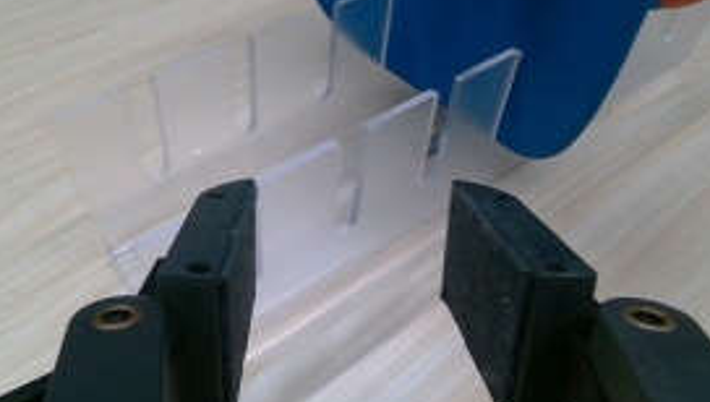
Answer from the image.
1. Quick one: the rack at (x=285, y=191) or pixel (x=351, y=108), which is farther out from the camera?
Pixel (x=351, y=108)
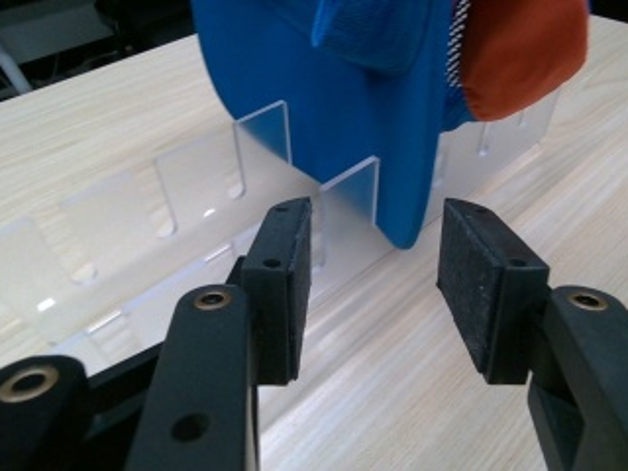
2. Quick one: pixel (x=418, y=197) or pixel (x=26, y=299), which is farther out from the camera?
Pixel (x=26, y=299)
